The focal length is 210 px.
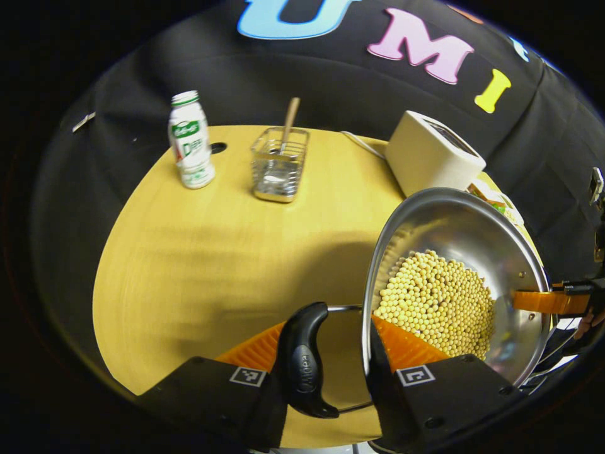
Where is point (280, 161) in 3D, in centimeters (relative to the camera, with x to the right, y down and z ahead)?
(-3.5, -10.6, 27.9)

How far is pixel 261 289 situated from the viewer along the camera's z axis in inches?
9.30

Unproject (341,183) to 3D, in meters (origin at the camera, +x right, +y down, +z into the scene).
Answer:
(0.075, -0.098, 0.389)

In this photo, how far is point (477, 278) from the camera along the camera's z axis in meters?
0.182

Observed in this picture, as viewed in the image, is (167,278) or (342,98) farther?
(342,98)

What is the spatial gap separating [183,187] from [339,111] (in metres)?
0.526

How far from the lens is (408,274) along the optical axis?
0.180 meters

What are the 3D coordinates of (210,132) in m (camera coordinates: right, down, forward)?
(-0.270, -0.296, 0.473)

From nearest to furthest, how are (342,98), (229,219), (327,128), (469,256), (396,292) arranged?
(396,292), (469,256), (229,219), (342,98), (327,128)

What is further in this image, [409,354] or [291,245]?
[291,245]

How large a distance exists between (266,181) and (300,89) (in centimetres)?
42.0

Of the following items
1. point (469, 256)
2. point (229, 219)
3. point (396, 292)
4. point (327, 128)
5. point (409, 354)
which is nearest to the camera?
point (409, 354)

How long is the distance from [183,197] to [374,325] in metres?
0.356

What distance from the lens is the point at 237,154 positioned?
0.411 metres

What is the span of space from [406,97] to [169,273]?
810 mm

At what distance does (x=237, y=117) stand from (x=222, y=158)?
255 mm

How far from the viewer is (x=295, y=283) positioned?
24.8cm

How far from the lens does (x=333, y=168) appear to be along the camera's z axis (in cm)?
41.5

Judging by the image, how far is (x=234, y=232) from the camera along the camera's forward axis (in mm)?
284

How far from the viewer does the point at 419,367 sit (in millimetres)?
54

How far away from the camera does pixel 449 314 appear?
0.502 ft

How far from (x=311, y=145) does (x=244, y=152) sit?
0.544 ft
